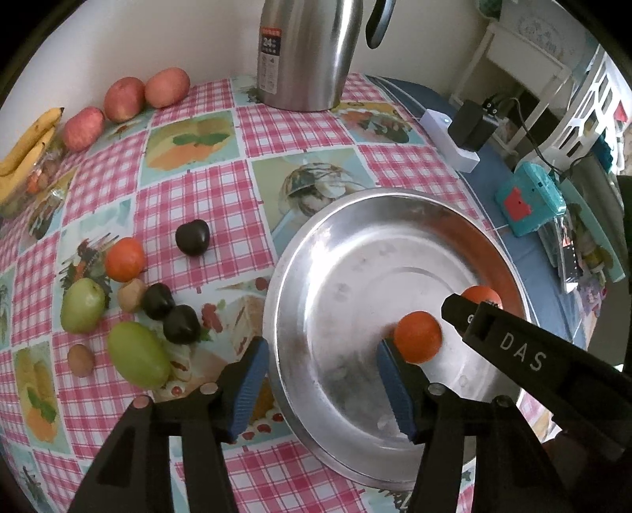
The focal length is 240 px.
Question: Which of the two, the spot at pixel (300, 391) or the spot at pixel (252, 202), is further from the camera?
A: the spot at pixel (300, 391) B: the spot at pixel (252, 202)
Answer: B: the spot at pixel (252, 202)

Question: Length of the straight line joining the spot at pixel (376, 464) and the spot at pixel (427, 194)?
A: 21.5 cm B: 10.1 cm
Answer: A: 21.5 cm

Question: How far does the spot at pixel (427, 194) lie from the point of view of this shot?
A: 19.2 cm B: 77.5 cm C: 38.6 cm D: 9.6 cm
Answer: A: 19.2 cm

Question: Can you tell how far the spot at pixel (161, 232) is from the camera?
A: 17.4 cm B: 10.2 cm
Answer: A: 17.4 cm

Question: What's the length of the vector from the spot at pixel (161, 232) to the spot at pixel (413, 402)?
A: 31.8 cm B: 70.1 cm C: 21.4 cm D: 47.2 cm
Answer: C: 21.4 cm

